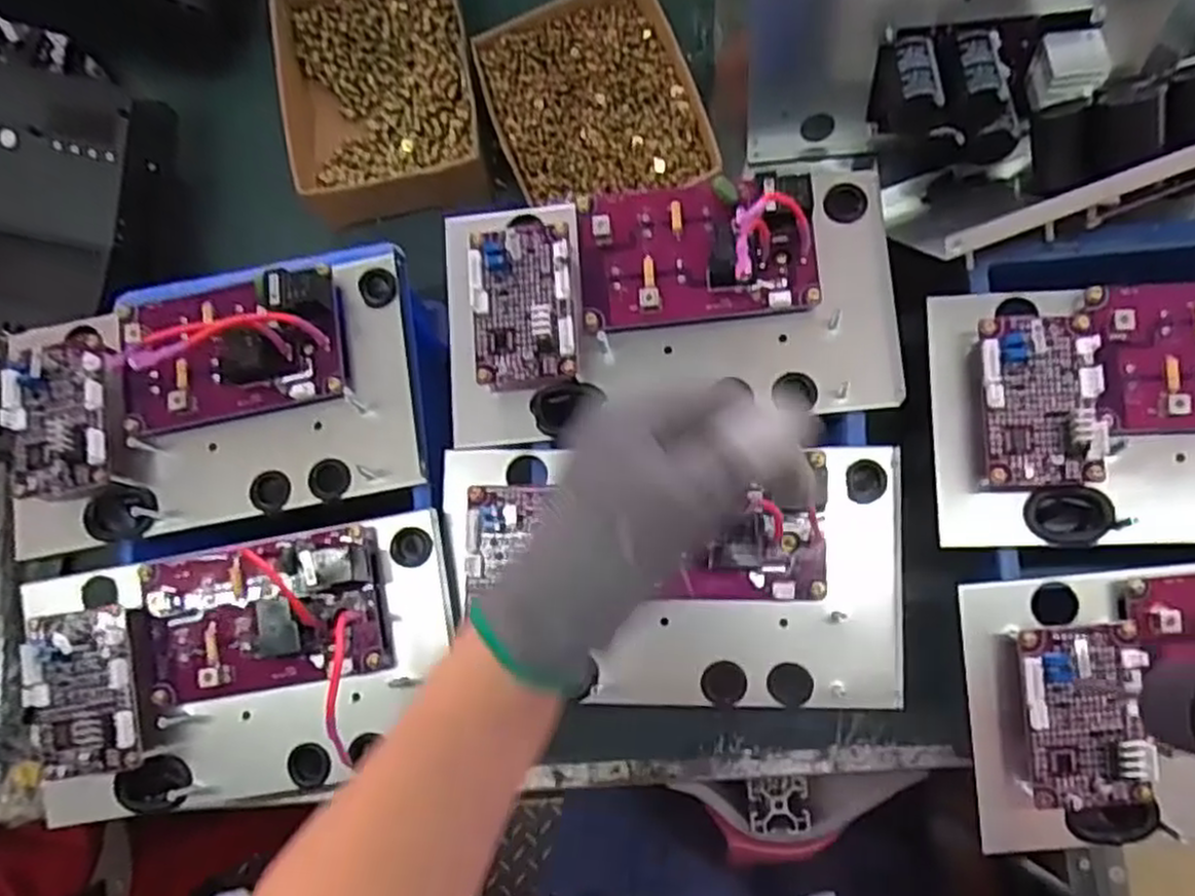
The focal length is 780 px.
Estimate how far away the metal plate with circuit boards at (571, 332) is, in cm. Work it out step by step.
Edges: (449, 327), (892, 283)
Actual size ≈ 25.8 cm
Size in pixels = √((892 − 449)² + (327 − 283)²) = 445 px
Distance = focal length × actual size / size in pixels = 780 × 25.8 / 445 = 45.2 cm
